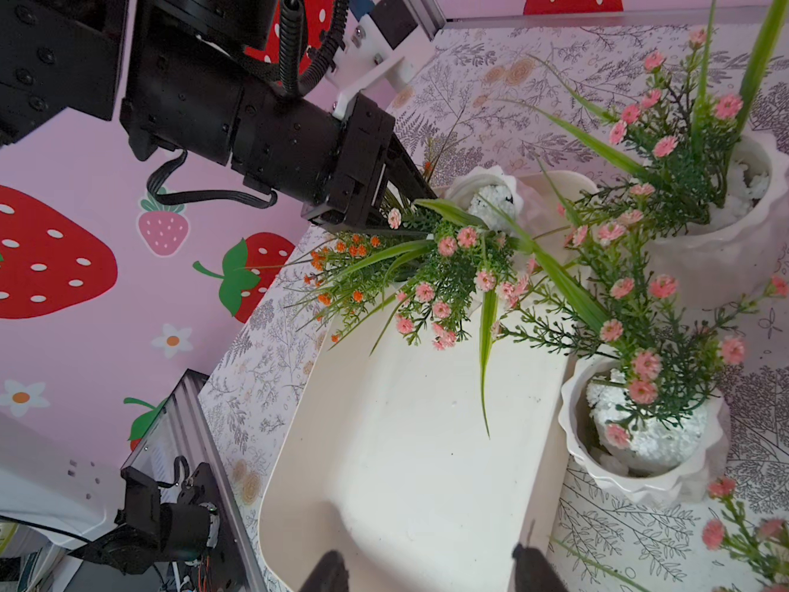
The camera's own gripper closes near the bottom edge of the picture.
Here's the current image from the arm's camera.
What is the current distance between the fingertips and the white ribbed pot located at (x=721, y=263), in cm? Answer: 25.9 centimetres
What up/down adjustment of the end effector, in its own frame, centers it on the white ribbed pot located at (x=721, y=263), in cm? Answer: up 2.2 centimetres
